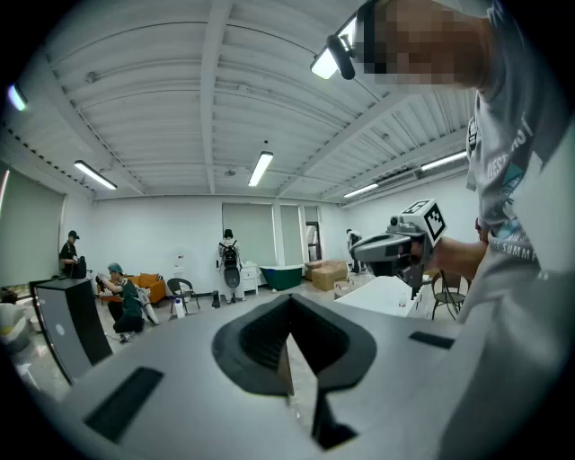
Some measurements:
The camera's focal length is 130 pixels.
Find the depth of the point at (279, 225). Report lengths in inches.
Roughly 161.4 inches.
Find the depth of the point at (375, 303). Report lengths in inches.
Roughly 45.3 inches.
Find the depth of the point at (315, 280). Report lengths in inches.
Roughly 126.7 inches.
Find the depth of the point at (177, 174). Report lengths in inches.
Roughly 88.8 inches.
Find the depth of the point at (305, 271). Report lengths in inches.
Roughly 153.8 inches.
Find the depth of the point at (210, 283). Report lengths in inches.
Roughly 117.8 inches.
